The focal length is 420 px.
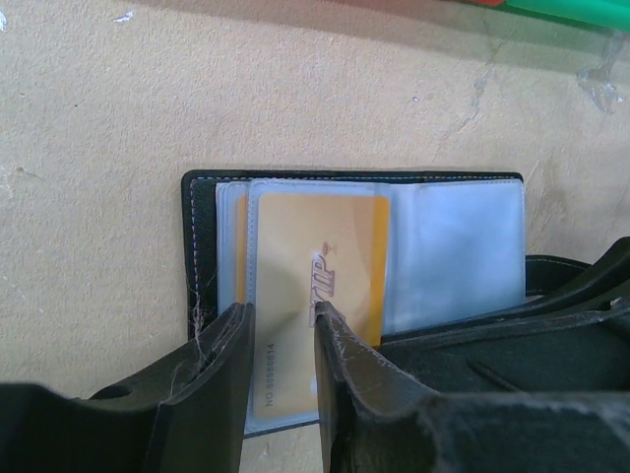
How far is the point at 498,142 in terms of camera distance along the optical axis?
205 millimetres

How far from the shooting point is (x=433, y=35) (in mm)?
186

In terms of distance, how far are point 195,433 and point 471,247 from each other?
15.3cm

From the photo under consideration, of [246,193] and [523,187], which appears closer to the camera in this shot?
[246,193]

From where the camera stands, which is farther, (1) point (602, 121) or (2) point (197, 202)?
(1) point (602, 121)

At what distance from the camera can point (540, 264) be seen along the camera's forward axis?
21.1cm

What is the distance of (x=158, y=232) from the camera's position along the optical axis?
148 millimetres

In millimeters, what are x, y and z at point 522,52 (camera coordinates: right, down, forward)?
(100, -89, 206)

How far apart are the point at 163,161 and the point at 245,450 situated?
117 mm

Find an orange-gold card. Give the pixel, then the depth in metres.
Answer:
(324, 247), 0.160 metres

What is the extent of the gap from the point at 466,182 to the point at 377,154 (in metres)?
0.043

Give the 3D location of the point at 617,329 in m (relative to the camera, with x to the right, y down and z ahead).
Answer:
(0.099, 0.031, 0.140)

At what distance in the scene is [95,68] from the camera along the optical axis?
0.448 feet

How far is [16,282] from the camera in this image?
13.2 cm

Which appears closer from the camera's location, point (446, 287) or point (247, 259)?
point (247, 259)

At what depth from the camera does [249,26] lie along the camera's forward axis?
6.09 inches

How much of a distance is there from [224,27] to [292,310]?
0.106 m

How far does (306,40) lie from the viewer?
16.4cm
